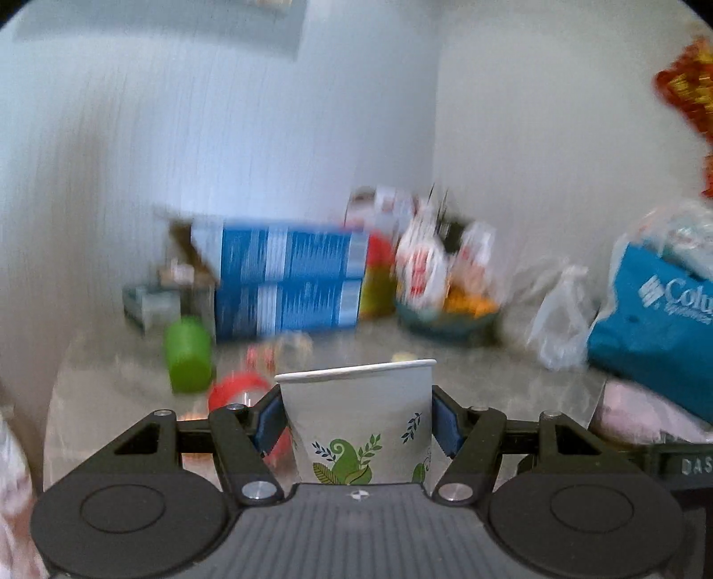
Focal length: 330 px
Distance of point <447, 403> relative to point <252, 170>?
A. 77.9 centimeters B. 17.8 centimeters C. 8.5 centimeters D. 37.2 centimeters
A
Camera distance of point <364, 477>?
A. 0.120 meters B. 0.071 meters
A
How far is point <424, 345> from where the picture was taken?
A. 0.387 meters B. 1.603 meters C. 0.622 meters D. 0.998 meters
C
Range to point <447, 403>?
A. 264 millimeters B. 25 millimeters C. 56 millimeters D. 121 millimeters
D
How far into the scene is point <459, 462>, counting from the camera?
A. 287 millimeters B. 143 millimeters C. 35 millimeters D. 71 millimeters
D
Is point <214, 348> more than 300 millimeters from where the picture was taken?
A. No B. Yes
B
